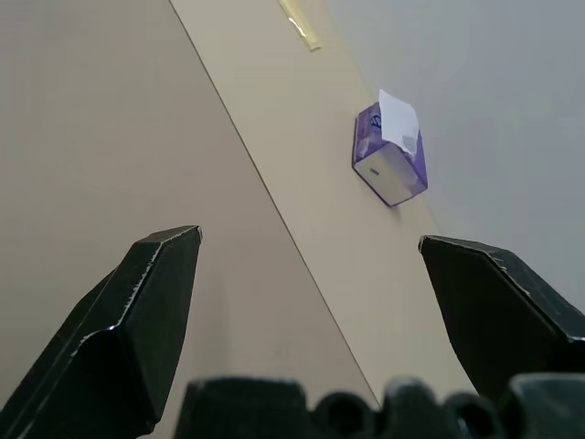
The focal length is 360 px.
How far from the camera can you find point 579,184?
1.695 ft

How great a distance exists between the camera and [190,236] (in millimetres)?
95

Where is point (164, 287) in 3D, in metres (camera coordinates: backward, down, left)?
(-0.072, 0.014, 0.024)

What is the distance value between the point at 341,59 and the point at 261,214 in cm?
44.3

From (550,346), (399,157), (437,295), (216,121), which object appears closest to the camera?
(550,346)

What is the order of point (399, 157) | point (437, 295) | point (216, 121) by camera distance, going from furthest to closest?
point (399, 157)
point (216, 121)
point (437, 295)

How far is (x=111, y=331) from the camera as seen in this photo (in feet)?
0.18

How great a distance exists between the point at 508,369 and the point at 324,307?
248 millimetres

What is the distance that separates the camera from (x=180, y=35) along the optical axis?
306mm

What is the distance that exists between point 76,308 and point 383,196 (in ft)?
1.47

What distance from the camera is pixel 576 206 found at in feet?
1.72

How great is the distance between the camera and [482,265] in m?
0.07

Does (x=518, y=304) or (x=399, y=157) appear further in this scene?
(x=399, y=157)

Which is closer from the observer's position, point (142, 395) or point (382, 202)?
point (142, 395)

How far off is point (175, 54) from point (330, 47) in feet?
1.27

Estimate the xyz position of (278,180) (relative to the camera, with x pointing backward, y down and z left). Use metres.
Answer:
(-0.320, -0.034, 0.008)

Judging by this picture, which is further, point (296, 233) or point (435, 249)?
point (296, 233)

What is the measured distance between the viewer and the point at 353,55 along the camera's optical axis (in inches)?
25.33

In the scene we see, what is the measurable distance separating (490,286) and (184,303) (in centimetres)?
6.7

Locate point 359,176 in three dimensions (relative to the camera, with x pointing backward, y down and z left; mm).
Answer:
(-465, -54, -93)

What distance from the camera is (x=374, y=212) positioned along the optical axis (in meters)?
0.46

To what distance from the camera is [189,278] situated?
9.4cm

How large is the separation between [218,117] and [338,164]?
7.24 inches
